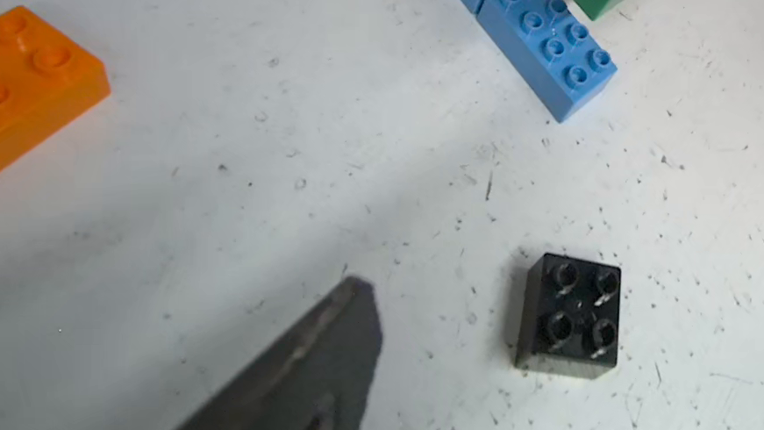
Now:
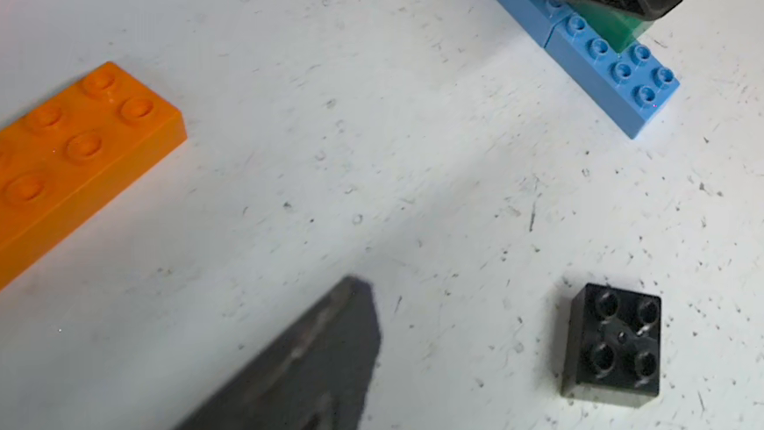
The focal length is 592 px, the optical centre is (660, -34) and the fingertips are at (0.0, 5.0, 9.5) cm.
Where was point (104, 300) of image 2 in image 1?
[10, 265]
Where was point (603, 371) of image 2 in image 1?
[559, 342]
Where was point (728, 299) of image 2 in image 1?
[687, 272]
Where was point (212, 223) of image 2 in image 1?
[137, 184]
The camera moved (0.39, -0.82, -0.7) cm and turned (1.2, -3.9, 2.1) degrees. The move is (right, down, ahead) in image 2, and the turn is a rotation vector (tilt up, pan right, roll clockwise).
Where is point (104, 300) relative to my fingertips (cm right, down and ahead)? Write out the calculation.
Match in image 1: (10, 265)
Lens distortion: small, but non-square pixels can throw off triangulation
Estimated depth ≈ 18.3 cm
Right of the camera ≈ -17.3 cm
Down from the camera ≈ 9.7 cm
From the fingertips = (right, down, depth) - fingertips = (-17.3, 9.7, 18.3) - (0.0, 5.0, 9.5) = (-17.3, 4.7, 8.8) cm
Would closing now pinch that exact spot? no
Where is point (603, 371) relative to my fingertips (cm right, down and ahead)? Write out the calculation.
Match in image 1: (559, 342)
Lens distortion: small, but non-square pixels can throw off triangulation
Estimated depth ≈ 20.5 cm
Right of the camera ≈ -2.0 cm
Down from the camera ≈ 13.2 cm
From the fingertips = (right, down, depth) - fingertips = (-2.0, 13.2, 20.5) - (0.0, 5.0, 9.5) = (-2.0, 8.2, 11.0) cm
Would closing now pinch that exact spot? no
